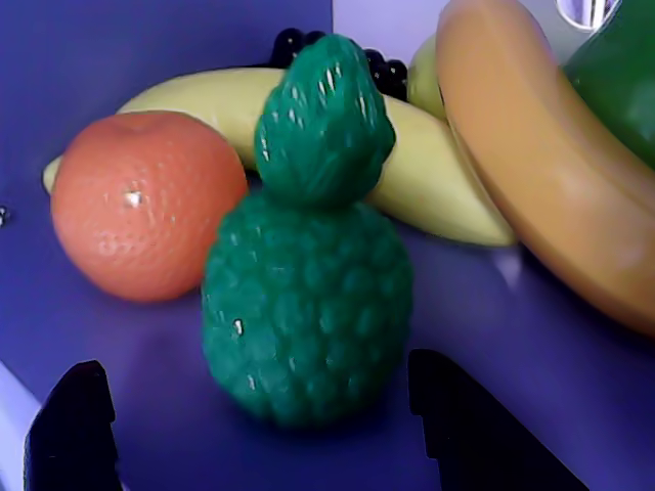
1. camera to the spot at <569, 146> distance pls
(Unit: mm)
161 millimetres
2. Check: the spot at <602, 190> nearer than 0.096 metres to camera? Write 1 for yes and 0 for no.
0
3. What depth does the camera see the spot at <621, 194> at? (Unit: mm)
154 millimetres
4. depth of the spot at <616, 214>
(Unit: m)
0.155 metres
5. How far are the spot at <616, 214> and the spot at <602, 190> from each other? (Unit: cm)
0.6 centimetres
